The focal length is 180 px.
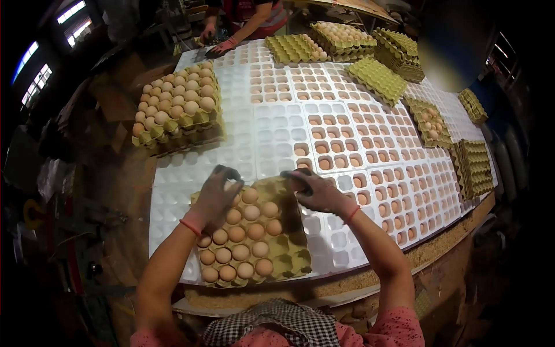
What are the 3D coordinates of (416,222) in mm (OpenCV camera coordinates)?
(527, 185, 454)

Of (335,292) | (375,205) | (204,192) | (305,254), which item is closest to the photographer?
(204,192)

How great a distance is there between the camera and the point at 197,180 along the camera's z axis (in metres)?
0.554

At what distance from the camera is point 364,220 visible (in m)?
0.309

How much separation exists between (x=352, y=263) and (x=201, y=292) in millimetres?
564

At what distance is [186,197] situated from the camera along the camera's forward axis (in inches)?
20.88

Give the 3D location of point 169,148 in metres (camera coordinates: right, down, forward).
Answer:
(-0.329, -0.074, 0.514)

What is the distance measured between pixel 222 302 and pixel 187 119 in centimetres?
64.0

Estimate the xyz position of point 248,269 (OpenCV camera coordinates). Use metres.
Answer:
(-0.053, 0.245, 0.391)

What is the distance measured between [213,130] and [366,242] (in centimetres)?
52.0

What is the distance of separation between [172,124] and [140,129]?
0.372 ft

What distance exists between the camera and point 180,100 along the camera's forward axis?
0.442 m

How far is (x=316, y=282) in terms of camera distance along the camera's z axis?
56.9cm

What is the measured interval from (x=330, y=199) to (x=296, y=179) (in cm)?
8.9

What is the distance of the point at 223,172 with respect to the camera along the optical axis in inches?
14.70

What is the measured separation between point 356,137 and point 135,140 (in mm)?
748

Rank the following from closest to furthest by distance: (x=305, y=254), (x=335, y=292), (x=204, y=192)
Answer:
(x=204, y=192), (x=305, y=254), (x=335, y=292)

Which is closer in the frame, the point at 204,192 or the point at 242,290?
the point at 204,192

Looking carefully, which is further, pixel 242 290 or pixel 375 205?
pixel 242 290

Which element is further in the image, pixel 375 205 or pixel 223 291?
pixel 223 291

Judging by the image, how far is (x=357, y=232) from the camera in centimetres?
30.8

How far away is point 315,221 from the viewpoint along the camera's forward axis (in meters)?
0.522

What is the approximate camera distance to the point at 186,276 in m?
0.433
